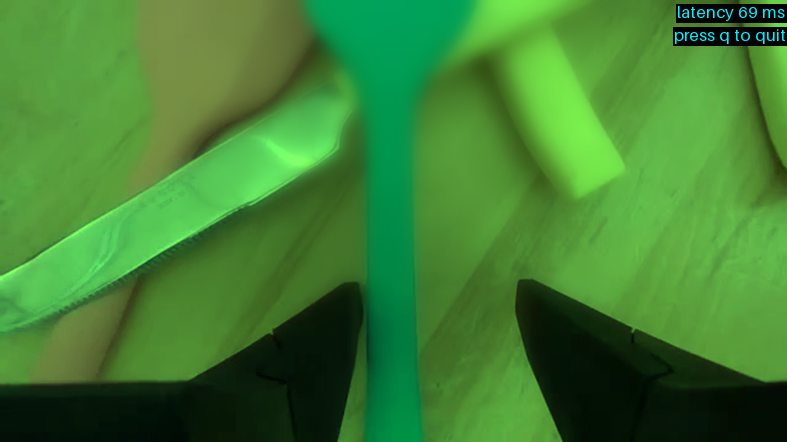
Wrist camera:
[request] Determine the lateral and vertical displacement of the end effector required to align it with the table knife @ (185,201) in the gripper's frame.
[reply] Left by 0.052 meters / up by 0.033 meters
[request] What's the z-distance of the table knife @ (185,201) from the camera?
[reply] 0.078 meters
